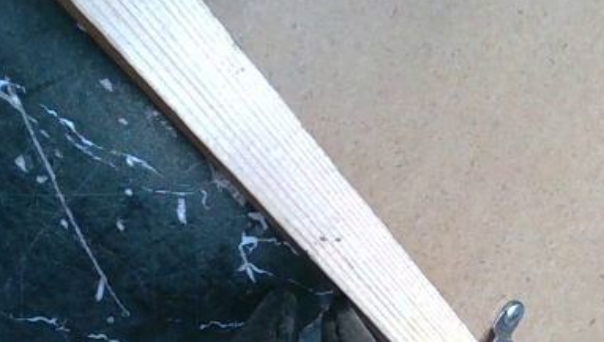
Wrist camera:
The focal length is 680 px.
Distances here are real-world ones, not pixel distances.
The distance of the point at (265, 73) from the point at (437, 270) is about 0.06 m.
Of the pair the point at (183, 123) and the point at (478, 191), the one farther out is the point at (478, 191).
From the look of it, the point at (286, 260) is 0.14 m from the camera.
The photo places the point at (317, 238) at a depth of 0.13 m.
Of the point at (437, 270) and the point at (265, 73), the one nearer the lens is the point at (265, 73).
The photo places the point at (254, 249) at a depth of 0.14 m.
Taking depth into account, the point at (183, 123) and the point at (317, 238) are 0.04 m apart.
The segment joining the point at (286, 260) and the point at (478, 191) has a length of 0.05 m.
